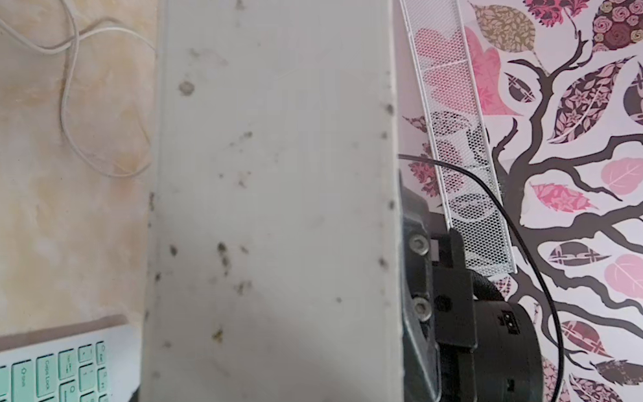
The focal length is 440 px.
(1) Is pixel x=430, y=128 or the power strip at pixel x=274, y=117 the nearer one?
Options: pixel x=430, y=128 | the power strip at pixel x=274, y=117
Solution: the power strip at pixel x=274, y=117
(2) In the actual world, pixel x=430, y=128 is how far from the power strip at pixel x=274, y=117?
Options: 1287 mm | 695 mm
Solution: 695 mm
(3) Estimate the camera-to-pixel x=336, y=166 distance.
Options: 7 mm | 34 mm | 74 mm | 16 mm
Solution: 74 mm
